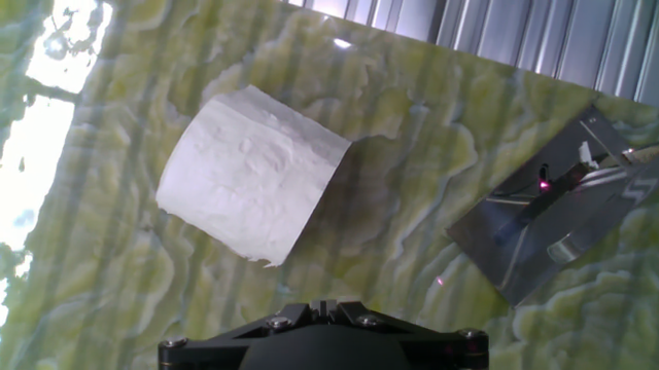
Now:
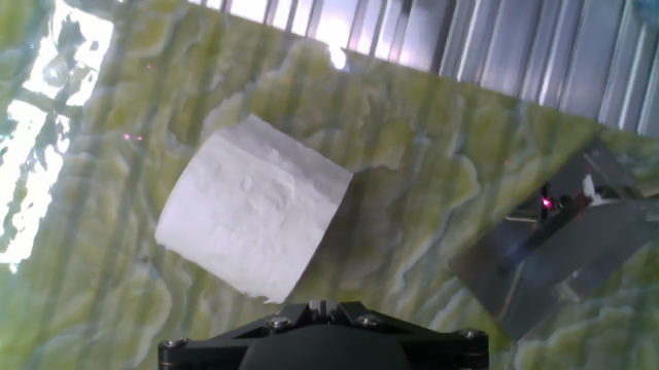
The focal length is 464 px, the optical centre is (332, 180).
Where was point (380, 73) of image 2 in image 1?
[377, 43]
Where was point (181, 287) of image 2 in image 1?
[183, 255]
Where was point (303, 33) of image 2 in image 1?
[300, 4]
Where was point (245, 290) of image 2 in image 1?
[246, 254]
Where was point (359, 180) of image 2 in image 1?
[358, 149]
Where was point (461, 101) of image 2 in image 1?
[459, 70]
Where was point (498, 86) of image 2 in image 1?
[495, 56]
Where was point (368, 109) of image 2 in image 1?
[366, 79]
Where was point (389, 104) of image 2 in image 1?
[387, 73]
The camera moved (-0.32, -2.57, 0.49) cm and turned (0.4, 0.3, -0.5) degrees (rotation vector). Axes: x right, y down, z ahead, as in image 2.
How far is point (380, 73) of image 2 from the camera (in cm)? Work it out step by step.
Same point in image 1: (377, 43)
Lens distortion: small
Without the rotation = (377, 43) rotated by (-0.4, -0.3, 0.5) degrees = (376, 47)
Shift in y = 47 - 73 = -26 px
Pixels from centre = 47 - 180 = -133 px
Depth = (focal length * move down - pixels from centre * move ahead) / shift = (464 * (-2.57) - (-133) * 0.49) / (-26) = (-1192.48 - (-65.17)) / (-26) = -1127.31 / (-26) = 43.4 cm
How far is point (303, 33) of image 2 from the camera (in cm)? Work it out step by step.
Same point in image 1: (300, 4)
Lens distortion: small
Without the rotation = (300, 4) rotated by (-0.4, -0.3, 0.5) degrees = (299, 7)
Shift in y = 7 - 33 = -26 px
Pixels from centre = 7 - 180 = -173 px
Depth = (focal length * move down - pixels from centre * move ahead) / shift = (464 * (-2.57) - (-173) * 0.49) / (-26) = (-1192.48 - (-84.77)) / (-26) = -1107.71 / (-26) = 42.6 cm
